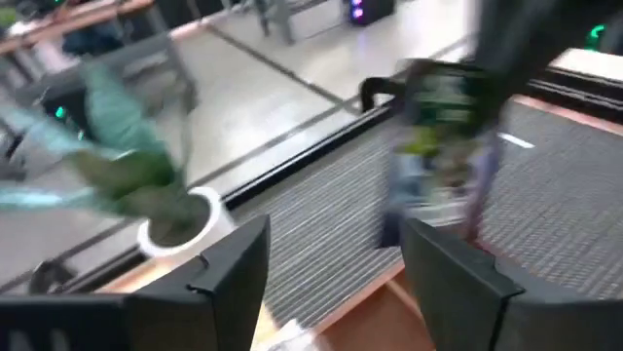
Find the distance between pixel (340, 66) and the camera.
2.99 m.
Quick one: depth of pixel (57, 255)?
1.74 m.
farther from camera: pixel (176, 101) or pixel (168, 205)?
Pixel (176, 101).
which one closer to camera, pixel (576, 176) or pixel (193, 79)?
Pixel (576, 176).
Estimate the distance between the camera and pixel (328, 15).
4.14 m.
Any idea how far pixel (193, 79) is from pixel (176, 101)?
0.49 m.
What is the distance between pixel (57, 255) and pixel (168, 205), measured point to point?
1.98 m.
What's the spatial distance between pixel (576, 176) and pixel (340, 66)?
2.82 m.
